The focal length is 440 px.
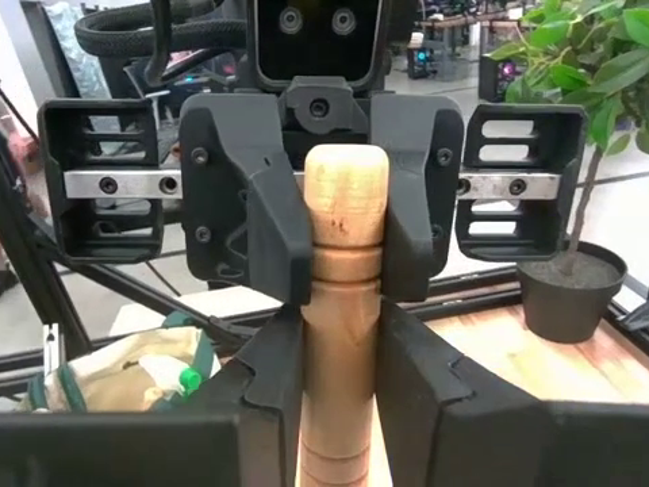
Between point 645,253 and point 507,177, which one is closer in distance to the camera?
point 507,177

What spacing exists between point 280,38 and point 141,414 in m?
0.155

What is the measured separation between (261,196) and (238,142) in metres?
0.032

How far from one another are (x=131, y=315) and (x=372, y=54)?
669 mm

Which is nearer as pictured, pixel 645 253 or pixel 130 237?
pixel 130 237

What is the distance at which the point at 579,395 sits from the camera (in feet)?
1.669

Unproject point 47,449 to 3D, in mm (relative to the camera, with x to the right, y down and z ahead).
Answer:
(-22, 17, 33)

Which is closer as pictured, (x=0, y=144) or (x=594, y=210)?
(x=0, y=144)

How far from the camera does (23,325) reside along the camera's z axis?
7.306 ft

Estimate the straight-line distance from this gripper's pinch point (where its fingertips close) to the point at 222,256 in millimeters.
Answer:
49

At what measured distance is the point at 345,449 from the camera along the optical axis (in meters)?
0.098

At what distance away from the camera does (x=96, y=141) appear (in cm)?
14.9

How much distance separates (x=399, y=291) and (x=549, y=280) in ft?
1.739

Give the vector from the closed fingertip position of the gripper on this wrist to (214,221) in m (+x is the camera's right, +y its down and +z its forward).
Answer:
(-0.037, -0.026, 0.027)

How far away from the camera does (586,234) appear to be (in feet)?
8.100

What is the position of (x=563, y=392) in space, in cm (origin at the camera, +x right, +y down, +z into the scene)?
(27.0, 17.0, 51.4)

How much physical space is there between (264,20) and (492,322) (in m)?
0.573

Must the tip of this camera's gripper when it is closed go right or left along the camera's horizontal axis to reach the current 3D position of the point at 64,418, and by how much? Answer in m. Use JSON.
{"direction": "left", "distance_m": 0.023}

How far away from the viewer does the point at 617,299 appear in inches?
23.92

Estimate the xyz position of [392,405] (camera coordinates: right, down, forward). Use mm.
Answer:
(13, 31, 84)

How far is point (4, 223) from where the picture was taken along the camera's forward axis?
0.482 m

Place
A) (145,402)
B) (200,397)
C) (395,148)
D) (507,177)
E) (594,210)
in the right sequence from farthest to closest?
(594,210), (145,402), (507,177), (395,148), (200,397)

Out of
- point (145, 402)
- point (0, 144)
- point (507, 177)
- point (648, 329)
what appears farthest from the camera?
point (648, 329)

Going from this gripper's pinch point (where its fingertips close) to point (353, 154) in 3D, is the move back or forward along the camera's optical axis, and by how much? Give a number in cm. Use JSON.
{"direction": "back", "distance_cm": 2.3}

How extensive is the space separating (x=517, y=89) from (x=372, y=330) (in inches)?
17.67

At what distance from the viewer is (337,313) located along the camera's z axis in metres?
0.091

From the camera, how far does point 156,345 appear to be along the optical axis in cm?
44.2
